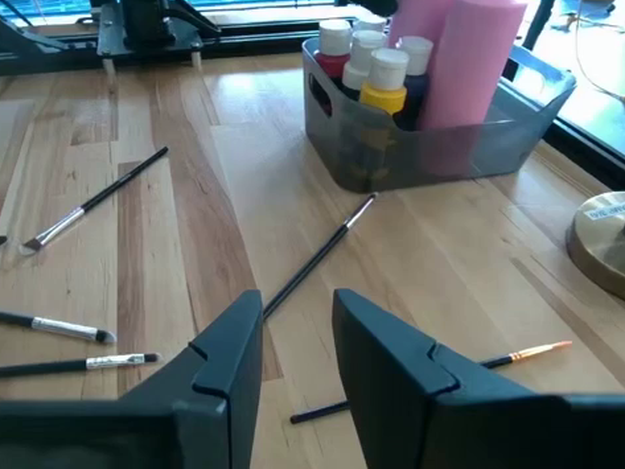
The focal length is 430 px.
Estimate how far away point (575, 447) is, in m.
0.04
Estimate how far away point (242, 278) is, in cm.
28.3
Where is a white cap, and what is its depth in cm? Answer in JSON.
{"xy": [415, 45], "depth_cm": 31.8}
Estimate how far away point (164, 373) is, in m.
0.06
